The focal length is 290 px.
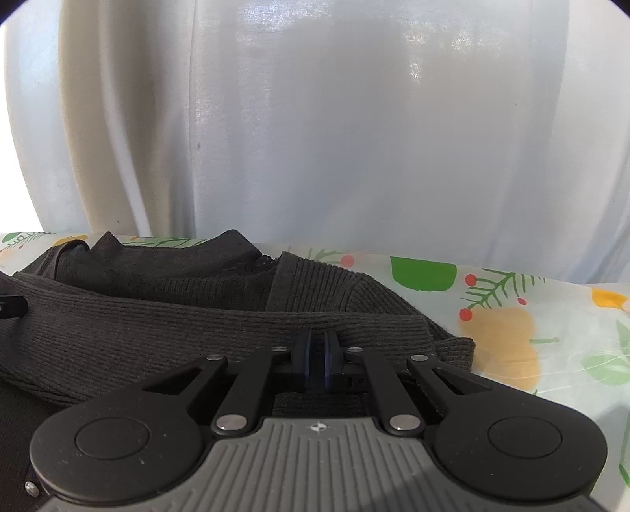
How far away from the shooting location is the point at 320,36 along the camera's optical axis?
186mm

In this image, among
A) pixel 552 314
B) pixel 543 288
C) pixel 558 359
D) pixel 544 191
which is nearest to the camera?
pixel 558 359

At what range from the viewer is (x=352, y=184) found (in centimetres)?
26.7

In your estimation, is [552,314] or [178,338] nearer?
[178,338]

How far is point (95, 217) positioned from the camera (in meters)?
0.279

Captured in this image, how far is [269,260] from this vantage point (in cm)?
22.0

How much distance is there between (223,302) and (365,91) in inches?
7.93

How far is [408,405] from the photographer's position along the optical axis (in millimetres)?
62

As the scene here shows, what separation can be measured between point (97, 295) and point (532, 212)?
407 mm

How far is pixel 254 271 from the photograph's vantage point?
20.7 centimetres

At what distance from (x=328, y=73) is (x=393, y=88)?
5.6cm

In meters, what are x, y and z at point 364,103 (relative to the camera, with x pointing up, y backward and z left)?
(0.140, -0.221, -0.039)

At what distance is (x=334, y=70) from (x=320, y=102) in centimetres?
3.2

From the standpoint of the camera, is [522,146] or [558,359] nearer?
[558,359]

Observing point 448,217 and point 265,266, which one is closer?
point 265,266

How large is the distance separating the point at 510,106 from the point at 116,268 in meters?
0.362

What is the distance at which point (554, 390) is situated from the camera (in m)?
0.128

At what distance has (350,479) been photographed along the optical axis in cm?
4.1

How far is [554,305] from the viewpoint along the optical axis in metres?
0.181

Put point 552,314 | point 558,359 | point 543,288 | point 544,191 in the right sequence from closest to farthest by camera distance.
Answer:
1. point 558,359
2. point 552,314
3. point 543,288
4. point 544,191

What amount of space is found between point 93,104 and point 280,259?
0.848 feet

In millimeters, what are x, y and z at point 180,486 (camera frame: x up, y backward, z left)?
(-37, -36, 24)

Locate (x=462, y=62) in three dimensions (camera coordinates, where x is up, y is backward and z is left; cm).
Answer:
(17.4, -18.2, -12.2)
